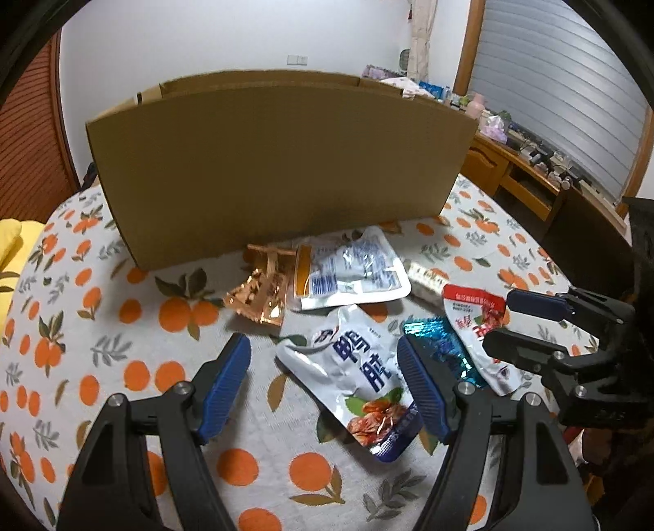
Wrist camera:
What is the direct line distance between the red-and-white pouch located at column 478, row 322 and the teal wrapper located at column 445, row 350? Roughly is fine. Say it as you would aloud.
Answer: Forty-eight millimetres
How far apart, point to point, are the silver pouch located at column 352, row 269 and the copper foil pack located at column 261, row 289? Roughly is fine. Say it as you would aloud.
Answer: Sixty-two millimetres
What's the range from the camera to the copper foil pack located at column 261, row 289? Roughly is fine. Say it as you would aloud.
Answer: One hundred forty-five millimetres
The white-and-blue pouch located at column 359, row 375 — depth? Roughly is fine. Say it as you would aloud.
Answer: One hundred fourteen millimetres
